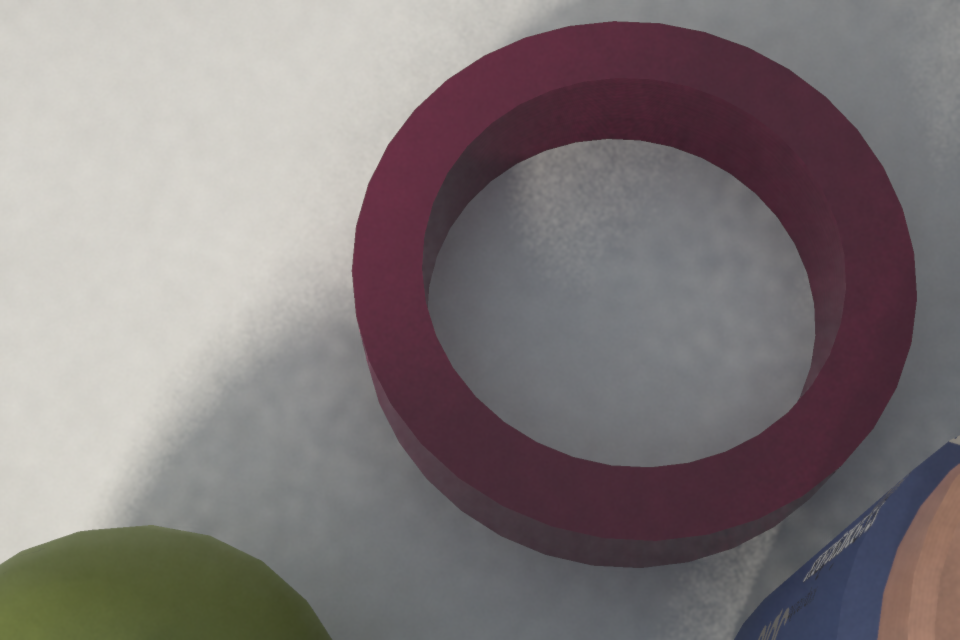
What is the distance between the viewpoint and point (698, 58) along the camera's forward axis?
25.9cm

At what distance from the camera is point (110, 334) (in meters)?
0.27

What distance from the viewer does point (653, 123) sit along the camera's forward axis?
0.894 ft

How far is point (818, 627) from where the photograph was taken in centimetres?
16.1

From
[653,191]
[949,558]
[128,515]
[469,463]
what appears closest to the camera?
[949,558]

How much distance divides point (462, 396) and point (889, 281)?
0.259 ft

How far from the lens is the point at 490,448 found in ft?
0.76

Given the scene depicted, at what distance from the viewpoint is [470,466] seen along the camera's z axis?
0.23 m

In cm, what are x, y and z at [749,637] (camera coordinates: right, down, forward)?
(4.3, 5.0, 21.5)

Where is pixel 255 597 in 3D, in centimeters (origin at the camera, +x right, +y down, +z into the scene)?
(-3.2, 4.0, 19.6)

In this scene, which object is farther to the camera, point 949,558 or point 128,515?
point 128,515

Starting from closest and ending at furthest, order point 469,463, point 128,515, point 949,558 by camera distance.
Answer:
1. point 949,558
2. point 469,463
3. point 128,515

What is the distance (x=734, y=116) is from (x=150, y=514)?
0.13 metres

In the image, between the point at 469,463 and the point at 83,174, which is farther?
the point at 83,174

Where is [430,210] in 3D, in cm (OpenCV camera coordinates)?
(-0.9, -2.0, 24.8)

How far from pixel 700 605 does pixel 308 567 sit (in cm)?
7.2

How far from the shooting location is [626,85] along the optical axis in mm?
260

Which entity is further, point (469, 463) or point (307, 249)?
point (307, 249)

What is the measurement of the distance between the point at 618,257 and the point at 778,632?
101 mm

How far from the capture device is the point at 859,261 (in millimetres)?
244

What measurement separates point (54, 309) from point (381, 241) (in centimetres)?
7.0

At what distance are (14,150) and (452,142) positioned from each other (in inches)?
3.72

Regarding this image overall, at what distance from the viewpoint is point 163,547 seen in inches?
7.78
